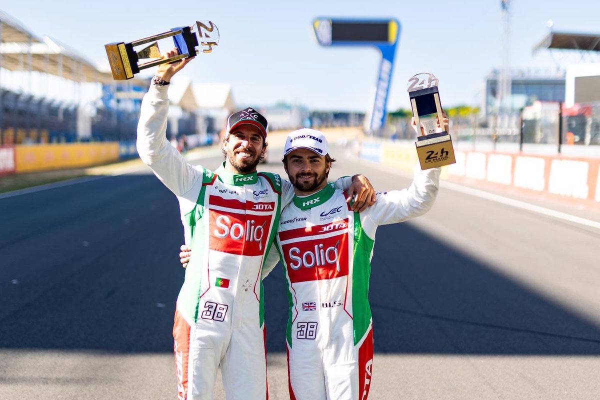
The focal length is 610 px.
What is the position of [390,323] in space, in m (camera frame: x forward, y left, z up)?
(5.52, -0.83, -1.12)

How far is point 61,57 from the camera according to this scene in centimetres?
3294

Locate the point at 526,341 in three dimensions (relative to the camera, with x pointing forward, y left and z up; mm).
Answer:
(5047, -1889, -1177)

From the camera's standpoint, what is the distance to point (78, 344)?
488cm

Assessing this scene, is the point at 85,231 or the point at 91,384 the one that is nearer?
the point at 91,384

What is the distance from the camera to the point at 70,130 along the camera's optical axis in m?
31.5

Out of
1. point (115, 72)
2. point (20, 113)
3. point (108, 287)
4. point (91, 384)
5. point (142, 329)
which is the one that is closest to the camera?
point (115, 72)

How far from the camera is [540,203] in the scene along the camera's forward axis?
1470 cm

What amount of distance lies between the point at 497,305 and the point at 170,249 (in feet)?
15.4

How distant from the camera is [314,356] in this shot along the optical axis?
108 inches

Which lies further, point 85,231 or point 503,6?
point 503,6

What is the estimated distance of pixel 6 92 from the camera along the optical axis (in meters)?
24.8

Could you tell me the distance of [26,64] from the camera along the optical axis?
3403 centimetres

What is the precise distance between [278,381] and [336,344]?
1.61m

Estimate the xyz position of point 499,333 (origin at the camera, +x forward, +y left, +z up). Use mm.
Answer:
(5227, -1724, -1154)

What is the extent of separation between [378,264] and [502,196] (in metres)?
9.47

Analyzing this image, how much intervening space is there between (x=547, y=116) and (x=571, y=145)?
2.14m

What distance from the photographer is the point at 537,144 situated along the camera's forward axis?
1817 centimetres

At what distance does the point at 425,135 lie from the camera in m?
2.82

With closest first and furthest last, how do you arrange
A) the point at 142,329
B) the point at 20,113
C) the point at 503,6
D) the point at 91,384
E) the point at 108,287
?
the point at 91,384
the point at 142,329
the point at 108,287
the point at 20,113
the point at 503,6

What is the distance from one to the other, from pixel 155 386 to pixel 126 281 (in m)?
2.95

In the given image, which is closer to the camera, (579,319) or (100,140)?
(579,319)

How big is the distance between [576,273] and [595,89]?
16.5 feet
